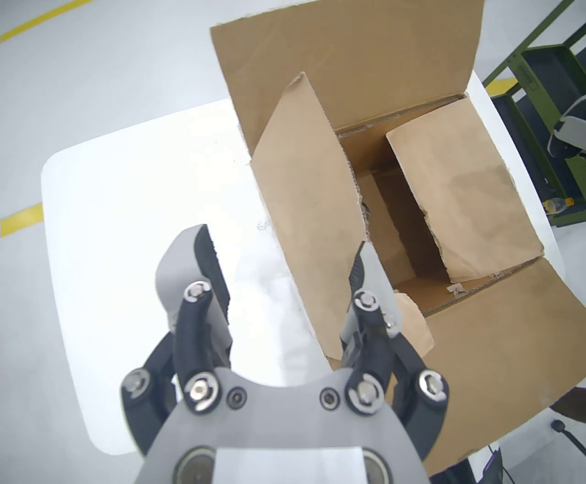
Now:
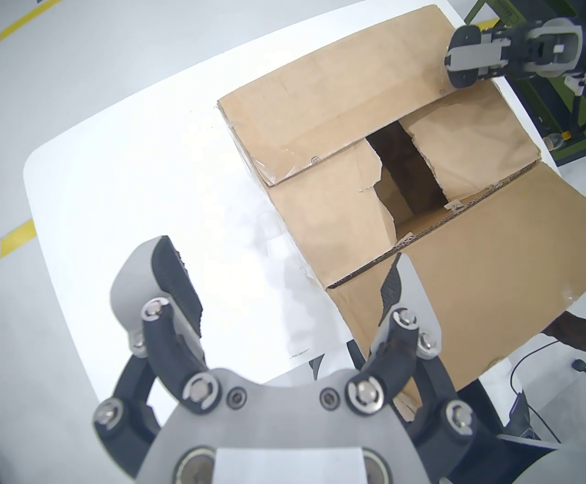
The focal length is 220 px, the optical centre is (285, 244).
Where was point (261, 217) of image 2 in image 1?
[269, 256]
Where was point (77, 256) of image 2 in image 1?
[83, 265]
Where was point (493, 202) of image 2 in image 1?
[493, 293]
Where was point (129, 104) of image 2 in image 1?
[159, 125]
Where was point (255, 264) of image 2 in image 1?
[257, 302]
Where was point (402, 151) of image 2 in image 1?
[412, 213]
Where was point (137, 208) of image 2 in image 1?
[150, 227]
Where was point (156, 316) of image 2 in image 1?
on the gripper
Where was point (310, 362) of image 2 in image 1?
hidden
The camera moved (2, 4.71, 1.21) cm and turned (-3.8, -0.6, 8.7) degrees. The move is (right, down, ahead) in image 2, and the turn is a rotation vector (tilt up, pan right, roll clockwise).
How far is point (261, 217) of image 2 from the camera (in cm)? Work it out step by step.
In image 1: (269, 256)
Lens distortion: small
With the camera's turn undone = (269, 256) rotated by (3.8, 0.6, -8.7) degrees = (272, 244)
Disparity in y = 244 - 217 = 27 px
Pixels from centre = 244 - 244 = 0 px
Depth = (focal length · move down - pixels from centre · move ahead) / disparity = (220 · 4.71 - 0 · 1.21) / 27 = (1036.2 - 0) / 27 = 1036.2 / 27 = 38.4 cm
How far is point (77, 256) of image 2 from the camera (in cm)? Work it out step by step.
In image 1: (83, 265)
Lens distortion: too large to triangulate
Estimated depth ≈ 38.7 cm
